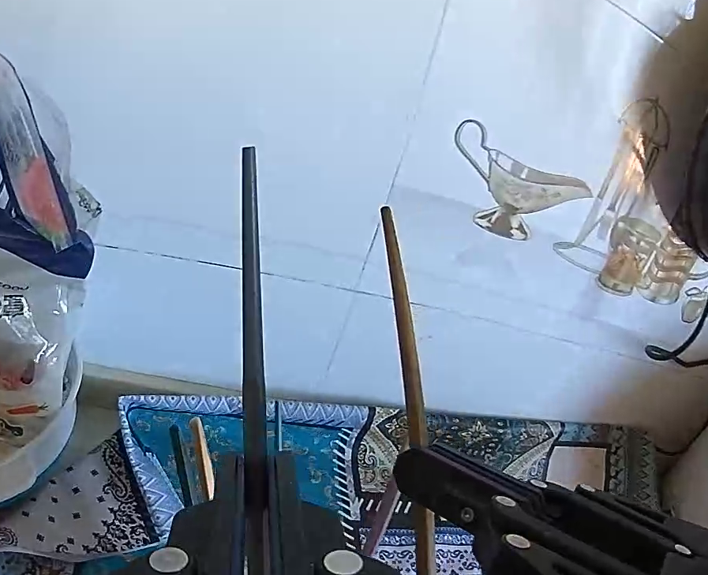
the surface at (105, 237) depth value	33.7 centimeters
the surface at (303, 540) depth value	8.1 centimeters
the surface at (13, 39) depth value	24.4 centimeters
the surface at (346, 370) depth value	43.8 centimeters
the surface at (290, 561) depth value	7.6 centimeters
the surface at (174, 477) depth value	37.7 centimeters
